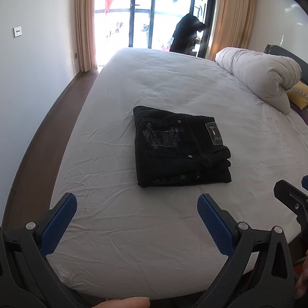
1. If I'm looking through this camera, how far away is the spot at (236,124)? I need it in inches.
About 23.9 in
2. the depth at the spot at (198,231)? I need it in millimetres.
About 290 mm
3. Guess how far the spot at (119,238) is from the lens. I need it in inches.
About 10.3 in
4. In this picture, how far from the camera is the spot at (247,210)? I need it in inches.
About 13.3 in
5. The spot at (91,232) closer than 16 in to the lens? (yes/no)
Yes
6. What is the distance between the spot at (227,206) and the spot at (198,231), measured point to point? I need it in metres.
About 0.113 m
